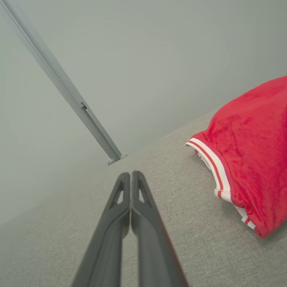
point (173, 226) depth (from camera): 24.2 centimeters
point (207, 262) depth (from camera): 19.3 centimeters
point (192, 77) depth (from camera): 71.9 centimeters
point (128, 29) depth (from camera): 64.3 centimeters
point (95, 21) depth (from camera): 62.6 centimeters
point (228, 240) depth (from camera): 20.2 centimeters
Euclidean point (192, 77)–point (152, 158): 42.7 centimeters
